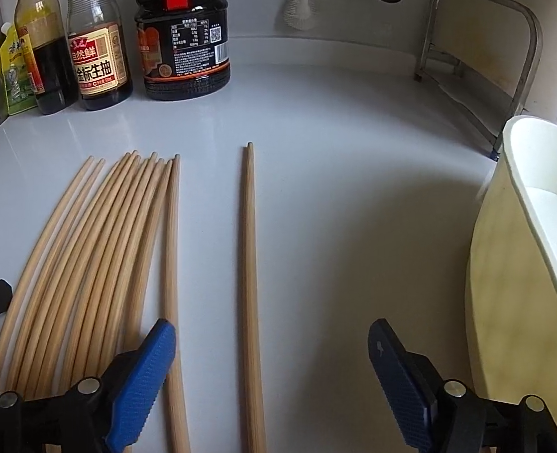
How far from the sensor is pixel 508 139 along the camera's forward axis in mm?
106

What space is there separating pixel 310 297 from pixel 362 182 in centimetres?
10.1

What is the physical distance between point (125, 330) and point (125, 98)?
299 mm

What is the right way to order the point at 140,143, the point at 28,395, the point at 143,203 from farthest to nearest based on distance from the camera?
the point at 140,143, the point at 143,203, the point at 28,395

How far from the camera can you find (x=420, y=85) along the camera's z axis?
37.9 cm

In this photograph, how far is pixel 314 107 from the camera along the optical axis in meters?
0.290

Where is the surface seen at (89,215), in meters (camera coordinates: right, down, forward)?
(-0.123, -0.010, 0.173)

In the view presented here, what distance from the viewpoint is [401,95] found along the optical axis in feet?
1.111

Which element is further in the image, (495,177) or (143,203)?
(143,203)

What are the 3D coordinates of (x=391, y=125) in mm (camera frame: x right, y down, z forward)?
(110, -100, 275)

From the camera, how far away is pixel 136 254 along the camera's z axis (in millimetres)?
155

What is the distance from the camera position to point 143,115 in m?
0.278

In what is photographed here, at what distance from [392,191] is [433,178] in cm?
4.8

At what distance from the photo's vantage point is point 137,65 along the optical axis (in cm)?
33.1

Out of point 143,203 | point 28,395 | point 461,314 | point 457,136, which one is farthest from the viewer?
point 457,136

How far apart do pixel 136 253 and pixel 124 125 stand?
178 millimetres

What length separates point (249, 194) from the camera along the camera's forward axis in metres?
0.188

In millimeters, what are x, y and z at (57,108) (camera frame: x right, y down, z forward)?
(-295, -166, 311)

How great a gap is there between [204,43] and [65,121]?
0.191 m

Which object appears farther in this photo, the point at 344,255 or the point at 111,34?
the point at 111,34

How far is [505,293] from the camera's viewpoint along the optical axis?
0.278 ft

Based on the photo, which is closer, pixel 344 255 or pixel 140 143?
pixel 344 255

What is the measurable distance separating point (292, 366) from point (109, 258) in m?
0.112
